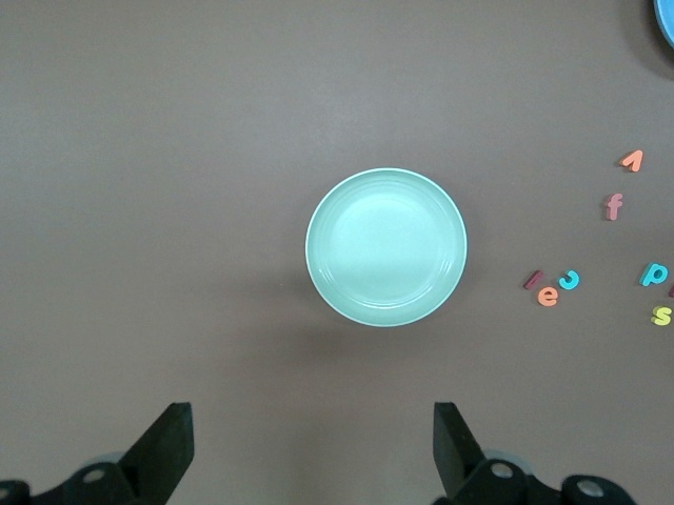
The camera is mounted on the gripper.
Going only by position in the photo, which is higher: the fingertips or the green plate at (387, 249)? The green plate at (387, 249)
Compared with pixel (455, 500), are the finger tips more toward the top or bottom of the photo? Top
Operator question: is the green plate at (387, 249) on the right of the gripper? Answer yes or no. Yes
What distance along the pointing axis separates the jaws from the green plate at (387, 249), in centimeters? About 35.9 centimeters
